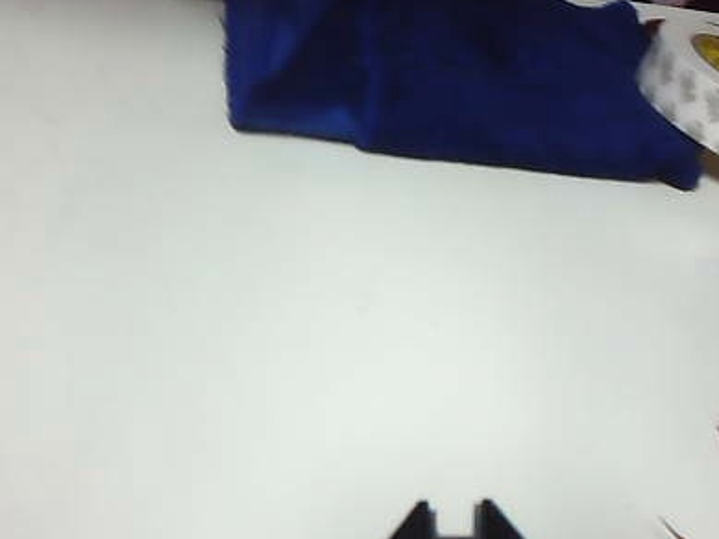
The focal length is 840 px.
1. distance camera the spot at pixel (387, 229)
32.0 centimeters
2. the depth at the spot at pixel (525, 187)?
35.5 centimeters
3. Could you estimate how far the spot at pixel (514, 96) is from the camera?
37.1 centimeters
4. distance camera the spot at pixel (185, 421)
24.0 centimeters
